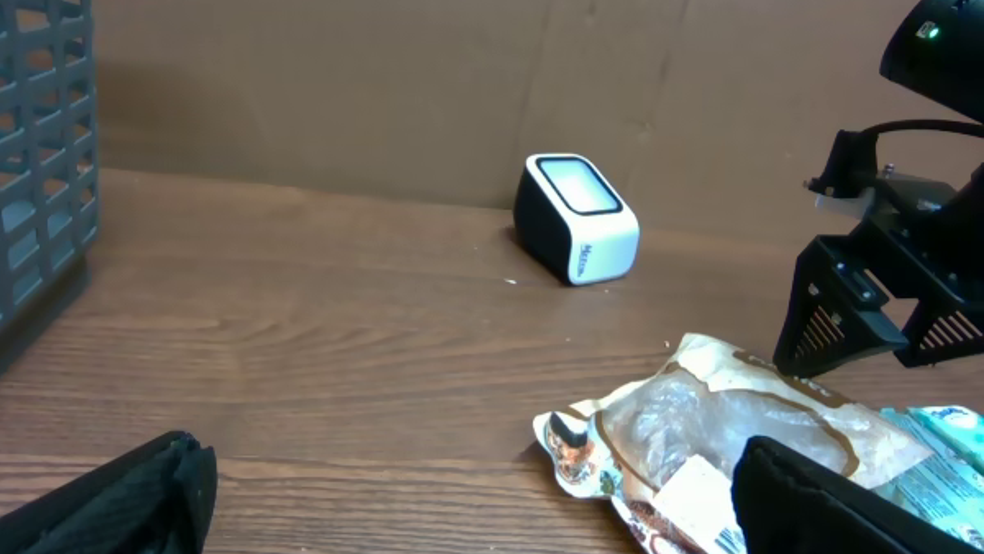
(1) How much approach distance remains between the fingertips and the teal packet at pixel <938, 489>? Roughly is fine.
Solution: I'd say 16 cm.
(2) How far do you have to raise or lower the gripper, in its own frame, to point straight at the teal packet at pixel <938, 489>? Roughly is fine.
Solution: About 18 cm down.
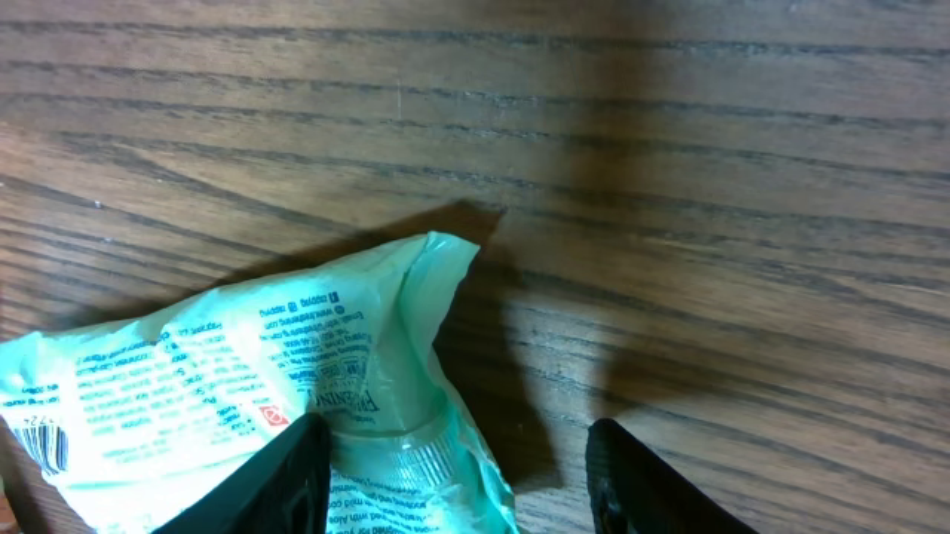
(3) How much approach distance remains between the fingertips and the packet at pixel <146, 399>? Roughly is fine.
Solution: I'd say 1 cm.
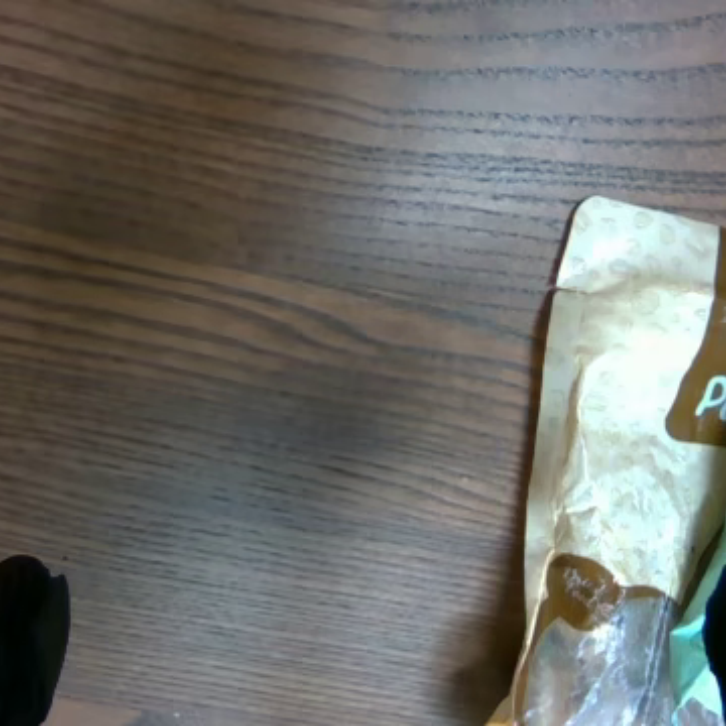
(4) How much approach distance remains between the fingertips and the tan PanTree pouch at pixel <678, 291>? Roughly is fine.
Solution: I'd say 11 cm.
